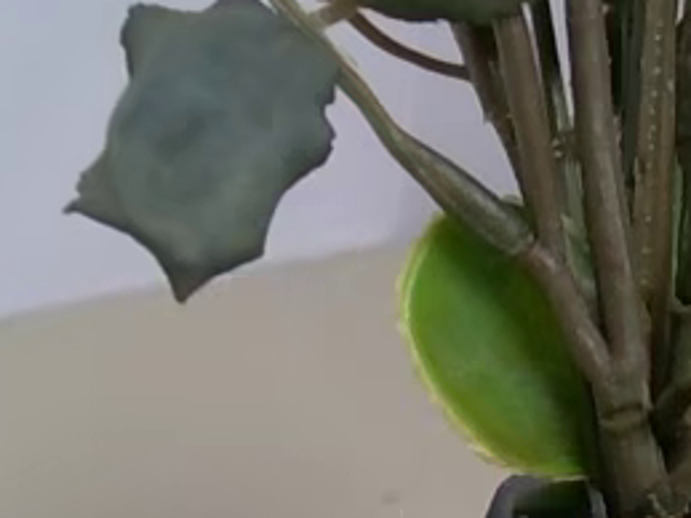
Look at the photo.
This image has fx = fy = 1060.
The depth of the surface at (556, 292) is 85 millimeters.
The picture puts the surface at (678, 196) at a depth of 86 millimeters.
The surface at (678, 196) and the surface at (681, 22) are 16 millimeters apart.
